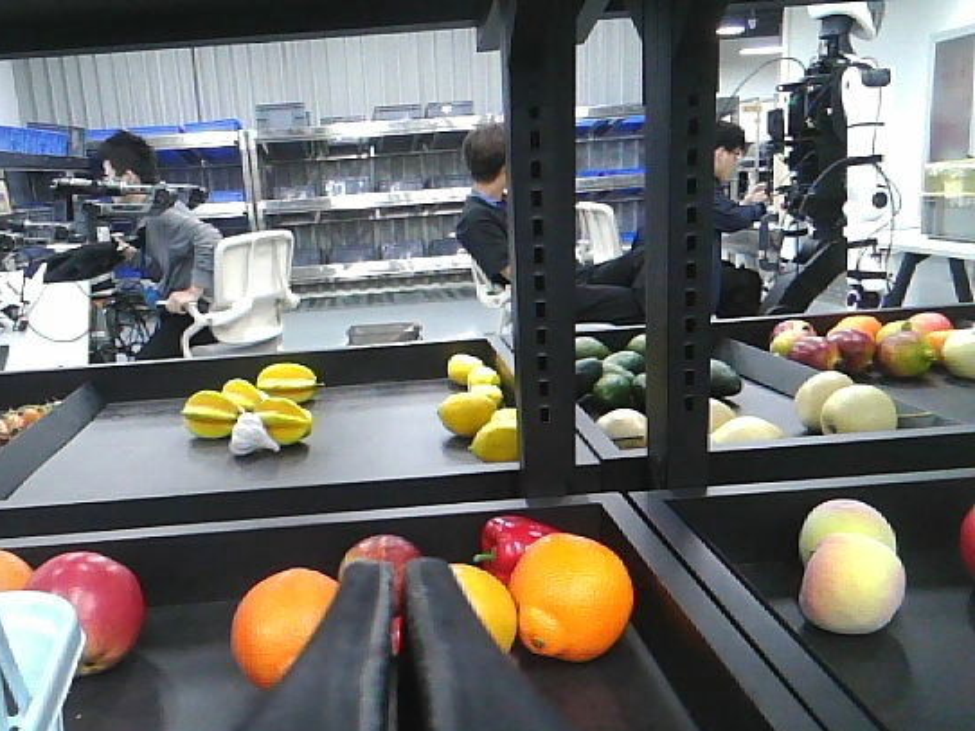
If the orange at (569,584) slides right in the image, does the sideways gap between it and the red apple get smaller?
no

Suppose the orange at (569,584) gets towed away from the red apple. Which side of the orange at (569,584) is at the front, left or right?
right

